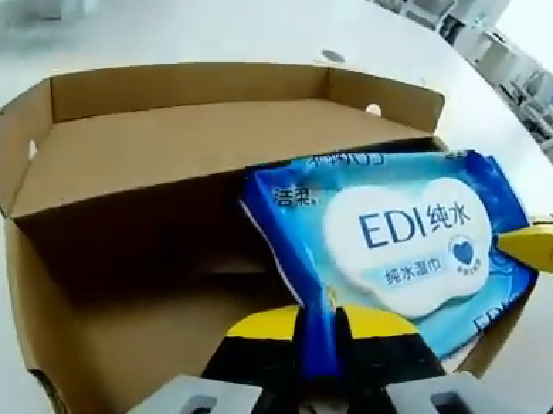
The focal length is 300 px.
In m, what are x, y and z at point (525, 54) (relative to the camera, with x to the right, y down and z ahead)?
(3.920, -2.384, 3.070)

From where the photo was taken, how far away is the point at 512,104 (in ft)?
9.958

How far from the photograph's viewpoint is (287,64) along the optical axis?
28.6 centimetres

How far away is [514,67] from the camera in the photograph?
3.139m

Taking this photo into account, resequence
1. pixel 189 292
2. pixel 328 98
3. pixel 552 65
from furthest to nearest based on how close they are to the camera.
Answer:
pixel 552 65 → pixel 328 98 → pixel 189 292

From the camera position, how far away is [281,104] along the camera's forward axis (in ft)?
0.929

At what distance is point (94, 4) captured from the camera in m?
0.353

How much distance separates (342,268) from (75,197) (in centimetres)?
12.0

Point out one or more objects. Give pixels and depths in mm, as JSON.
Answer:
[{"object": "open cardboard shoe box", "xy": [143, 142], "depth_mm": 169}, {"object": "blue wet wipes pack", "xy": [407, 240], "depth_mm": 138}]

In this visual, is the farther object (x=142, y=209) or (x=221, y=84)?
(x=221, y=84)

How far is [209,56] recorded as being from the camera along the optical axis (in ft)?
1.136

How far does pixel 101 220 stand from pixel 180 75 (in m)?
0.168

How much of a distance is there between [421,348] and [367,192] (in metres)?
0.089

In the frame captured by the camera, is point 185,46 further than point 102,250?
Yes

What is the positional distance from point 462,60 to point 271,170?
3.512 ft

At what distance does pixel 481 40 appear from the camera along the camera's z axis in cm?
318.6

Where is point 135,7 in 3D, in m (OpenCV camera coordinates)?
(-0.252, -0.315, 0.377)

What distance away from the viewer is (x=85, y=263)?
0.463 ft
